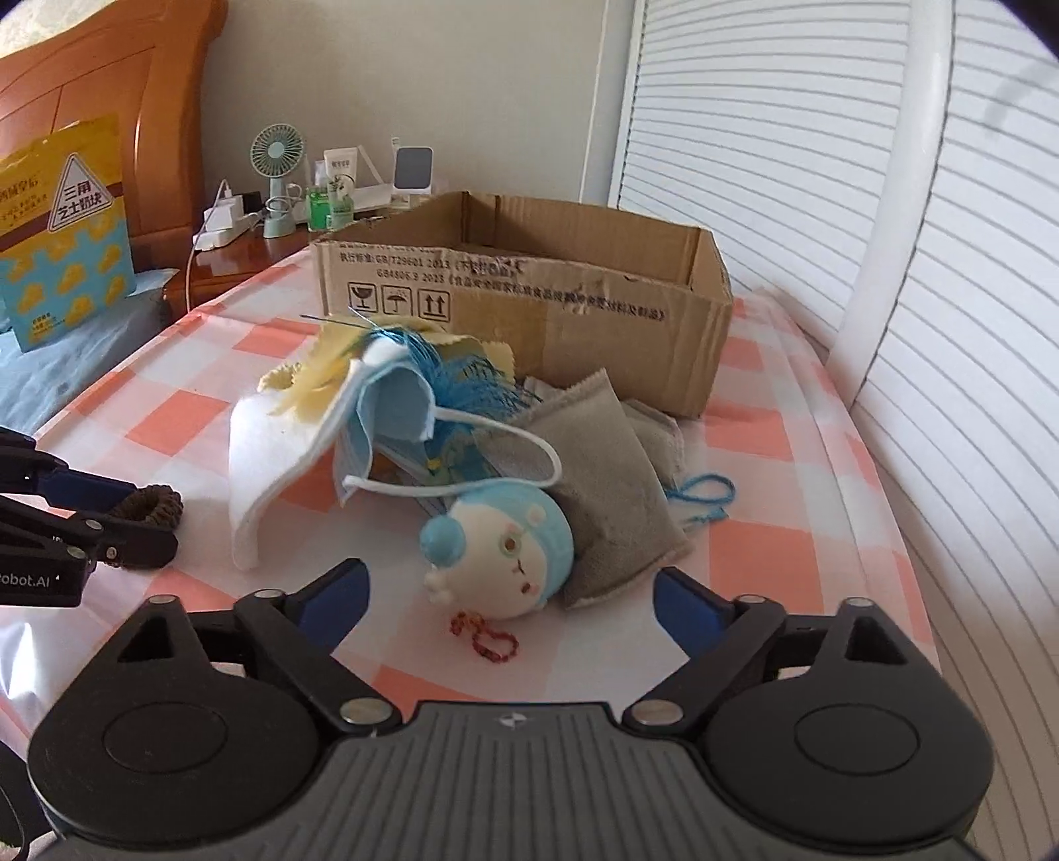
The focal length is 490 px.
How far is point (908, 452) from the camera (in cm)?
29.6
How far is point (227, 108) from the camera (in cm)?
69.2
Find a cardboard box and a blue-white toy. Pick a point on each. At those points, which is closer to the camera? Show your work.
Cardboard box: pixel (582, 288), depth ≈ 23.9 cm
Blue-white toy: pixel (502, 548), depth ≈ 14.6 cm
Compare the depths: 14.6 < 23.9
Answer: blue-white toy
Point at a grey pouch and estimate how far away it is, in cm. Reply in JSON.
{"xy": [612, 497], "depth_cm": 17.6}
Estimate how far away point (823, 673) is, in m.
0.06
